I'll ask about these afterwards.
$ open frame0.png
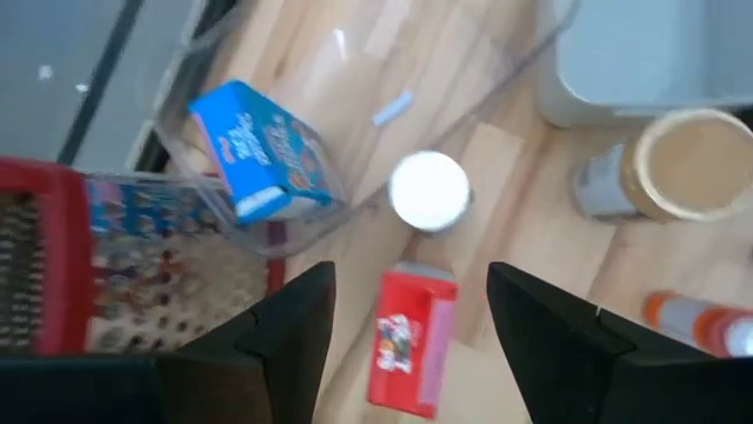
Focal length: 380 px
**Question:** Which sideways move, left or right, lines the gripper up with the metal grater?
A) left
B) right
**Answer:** A)

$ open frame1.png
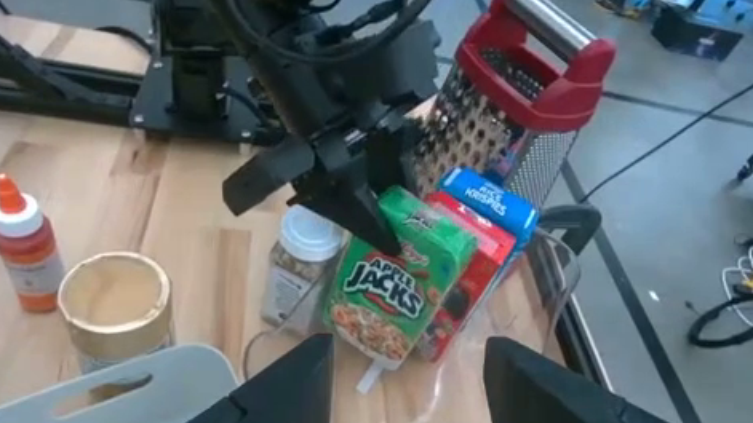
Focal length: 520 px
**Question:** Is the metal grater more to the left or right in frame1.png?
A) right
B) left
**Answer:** A)

